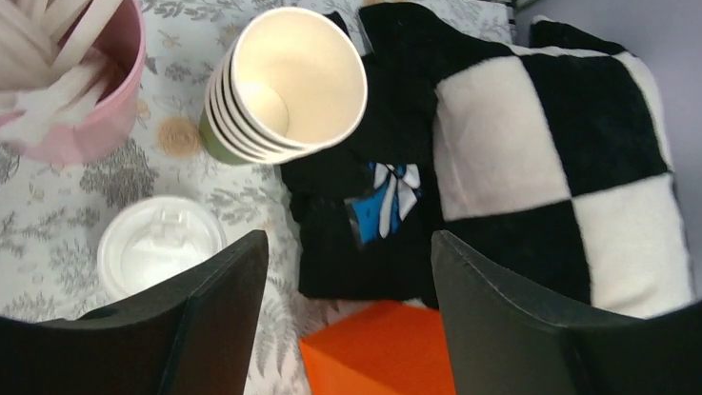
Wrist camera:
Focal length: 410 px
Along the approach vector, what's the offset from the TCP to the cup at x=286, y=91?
19.4 centimetres
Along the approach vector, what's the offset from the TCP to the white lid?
9.5 centimetres
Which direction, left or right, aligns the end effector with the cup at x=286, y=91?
left
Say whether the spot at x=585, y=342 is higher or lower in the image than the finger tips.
lower
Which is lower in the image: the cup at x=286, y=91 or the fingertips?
the fingertips
